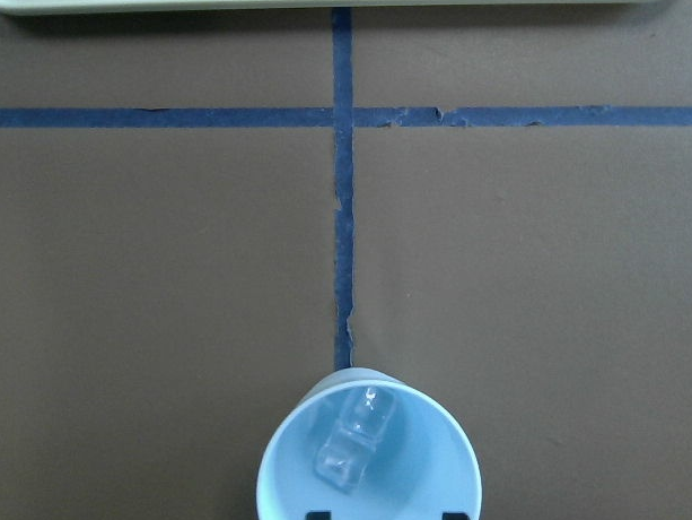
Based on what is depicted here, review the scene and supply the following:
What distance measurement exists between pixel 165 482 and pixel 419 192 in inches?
7.55

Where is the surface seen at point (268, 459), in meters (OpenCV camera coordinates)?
(-0.027, 0.068, 0.178)

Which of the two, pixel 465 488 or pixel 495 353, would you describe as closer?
pixel 465 488

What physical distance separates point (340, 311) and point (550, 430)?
4.76 inches

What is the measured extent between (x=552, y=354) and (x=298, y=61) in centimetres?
19.5

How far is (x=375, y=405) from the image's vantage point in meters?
0.255

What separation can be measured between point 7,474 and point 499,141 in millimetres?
297

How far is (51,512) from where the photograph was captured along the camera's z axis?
0.256 meters

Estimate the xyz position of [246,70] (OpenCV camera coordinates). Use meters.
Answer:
(-0.050, -0.096, 0.264)

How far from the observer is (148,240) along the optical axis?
0.261m

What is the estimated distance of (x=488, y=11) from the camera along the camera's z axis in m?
0.267

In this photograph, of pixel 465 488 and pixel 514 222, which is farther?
pixel 514 222

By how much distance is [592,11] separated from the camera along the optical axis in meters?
0.268

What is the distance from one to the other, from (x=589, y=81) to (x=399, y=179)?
0.110 m

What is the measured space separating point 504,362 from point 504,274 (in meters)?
0.044

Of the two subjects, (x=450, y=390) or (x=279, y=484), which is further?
(x=450, y=390)

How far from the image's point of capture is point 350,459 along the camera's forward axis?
0.251m

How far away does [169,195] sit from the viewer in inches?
10.29

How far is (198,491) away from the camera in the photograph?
0.846 feet

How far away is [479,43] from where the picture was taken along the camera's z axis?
266mm

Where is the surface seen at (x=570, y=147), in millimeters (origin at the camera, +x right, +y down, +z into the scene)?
(114, -57, 266)
